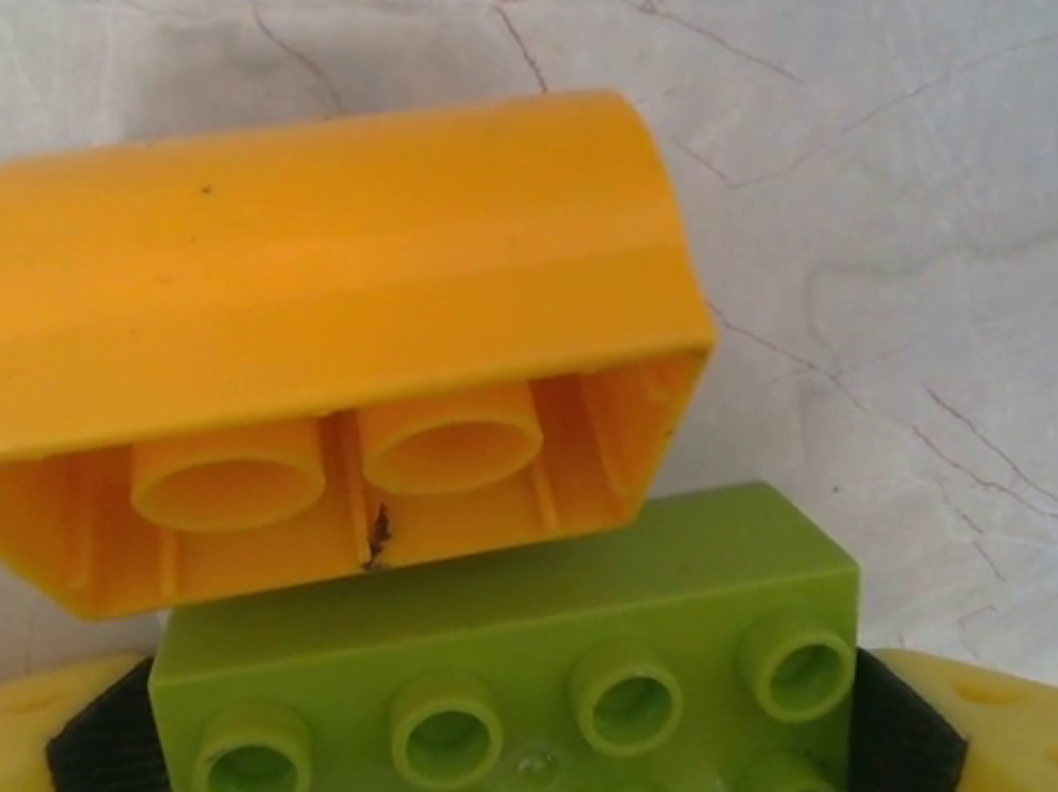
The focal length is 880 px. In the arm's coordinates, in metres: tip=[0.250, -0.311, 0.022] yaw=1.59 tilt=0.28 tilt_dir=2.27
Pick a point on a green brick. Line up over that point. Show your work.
Green brick: pixel (531, 687)
Where the gripper would land: (502, 697)
Error right in the picture ≈ -0.001 m
Error up in the picture ≈ 0.010 m
Picture right, in the arm's axes = (cos(yaw), sin(yaw)) = (cos(1.59), sin(1.59)) = (-0.019, 1.000)
Picture up, in the arm's axes = (-sin(yaw), cos(yaw)) = (-1.000, -0.019)
Move = error right × picture right + error up × picture up = -0.001 × (-0.019, 1.000) + 0.010 × (-1.000, -0.019) = (-0.010, -0.001) m
New position = tip + move = (0.250, -0.311) + (-0.010, -0.001) = (0.240, -0.312) m
Distance to move = √((-0.010)² + (-0.001)²) = 0.010 m
Lined up before moving (within 0.02 m)? 0.010 < 0.02, so yes
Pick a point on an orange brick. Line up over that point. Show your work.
Orange brick: pixel (307, 318)
Where the gripper would land: (502, 697)
Error right in the picture ≈ -0.018 m
Error up in the picture ≈ 0.048 m
Picture right, in the arm's axes = (cos(yaw), sin(yaw)) = (cos(1.59), sin(1.59)) = (-0.019, 1.000)
Picture up, in the arm's axes = (-sin(yaw), cos(yaw)) = (-1.000, -0.019)
Move = error right × picture right + error up × picture up = -0.018 × (-0.019, 1.000) + 0.048 × (-1.000, -0.019) = (-0.048, -0.019) m
New position = tip + move = (0.250, -0.311) + (-0.048, -0.019) = (0.202, -0.330) m
Distance to move = √((-0.048)² + (-0.019)²) = 0.052 m
Lined up before moving (within 0.02 m)? 0.052 ≥ 0.02, so no
